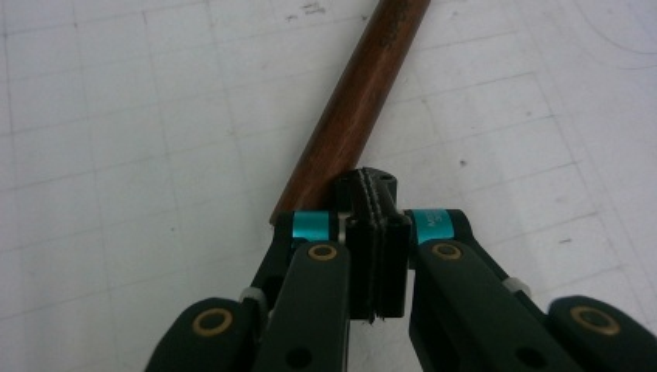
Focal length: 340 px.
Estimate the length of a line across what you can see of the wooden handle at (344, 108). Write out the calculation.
Actual span ≈ 1.5 cm
Opposite edges: (328, 100), (374, 123)
Span in pixels = sqrt((374 - 328)^2 + (123 - 100)^2) = 51 px
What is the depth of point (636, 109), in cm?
13.3
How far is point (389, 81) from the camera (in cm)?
9.7
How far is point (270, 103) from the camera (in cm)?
12.1
